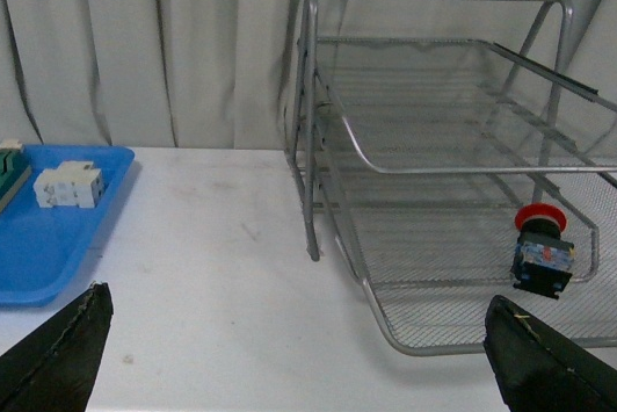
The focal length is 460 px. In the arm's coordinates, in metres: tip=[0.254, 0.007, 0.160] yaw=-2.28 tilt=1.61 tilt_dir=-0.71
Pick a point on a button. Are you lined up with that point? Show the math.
Button: at (544, 248)
Where the gripper would land, going straight down: below the picture
Error right in the picture ≈ 0.206 m
Error up in the picture ≈ 0.193 m
Picture right, in the arm's axes = (cos(yaw), sin(yaw)) = (cos(-2.28), sin(-2.28)) = (-0.651, -0.759)
Picture up, in the arm's axes = (-sin(yaw), cos(yaw)) = (0.759, -0.651)
Move = error right × picture right + error up × picture up = 0.206 × (-0.651, -0.759) + 0.193 × (0.759, -0.651) = (0.012, -0.282) m
Target = tip + move = (0.254, 0.007) + (0.012, -0.282) = (0.266, -0.275) m
Length of the move = √(0.012² + (-0.282)²) = 0.282 m
Lined up (within 0.02 m)? 0.282 ≥ 0.02, so no
